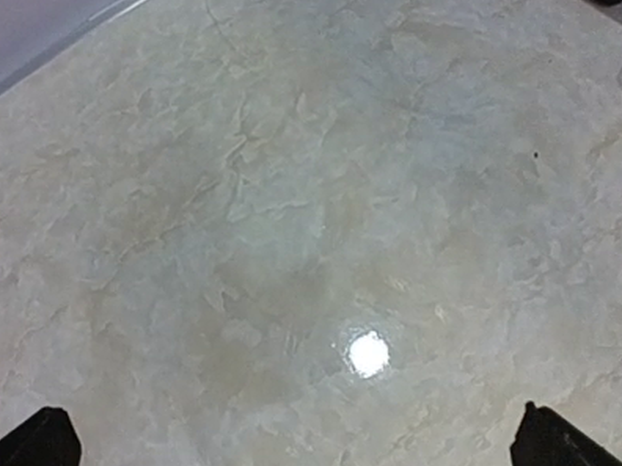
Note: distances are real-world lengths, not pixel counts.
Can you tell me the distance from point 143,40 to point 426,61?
253 mm

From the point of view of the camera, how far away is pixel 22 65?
468 mm

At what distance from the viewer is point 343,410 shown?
12.17 inches

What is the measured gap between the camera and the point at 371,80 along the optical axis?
39.2 cm

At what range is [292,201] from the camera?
0.364 meters

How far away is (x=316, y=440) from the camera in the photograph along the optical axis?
30.5 cm

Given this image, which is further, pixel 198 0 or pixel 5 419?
pixel 198 0

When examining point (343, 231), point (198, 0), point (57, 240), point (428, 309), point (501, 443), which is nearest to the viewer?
point (501, 443)

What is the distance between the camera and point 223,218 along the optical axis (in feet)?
1.207

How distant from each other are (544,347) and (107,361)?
0.282m

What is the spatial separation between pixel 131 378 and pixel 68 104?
0.252 metres

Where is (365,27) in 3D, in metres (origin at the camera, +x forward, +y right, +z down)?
(0.413, 0.045, -0.167)

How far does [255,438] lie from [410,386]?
0.098 meters

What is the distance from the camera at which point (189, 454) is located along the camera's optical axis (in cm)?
31.1

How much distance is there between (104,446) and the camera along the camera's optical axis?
319 mm

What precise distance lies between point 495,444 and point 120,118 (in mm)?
368

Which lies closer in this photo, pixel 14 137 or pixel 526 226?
pixel 526 226

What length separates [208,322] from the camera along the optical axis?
34.2cm

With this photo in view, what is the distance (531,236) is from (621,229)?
6.6 centimetres

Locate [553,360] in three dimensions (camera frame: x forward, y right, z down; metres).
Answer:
(0.299, 0.147, 0.080)

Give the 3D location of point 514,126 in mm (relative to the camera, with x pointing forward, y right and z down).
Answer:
(360, 147, -74)

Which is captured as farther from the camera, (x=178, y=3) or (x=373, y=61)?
(x=178, y=3)

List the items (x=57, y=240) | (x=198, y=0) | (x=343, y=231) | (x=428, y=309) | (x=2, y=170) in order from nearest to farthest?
(x=428, y=309), (x=343, y=231), (x=57, y=240), (x=2, y=170), (x=198, y=0)
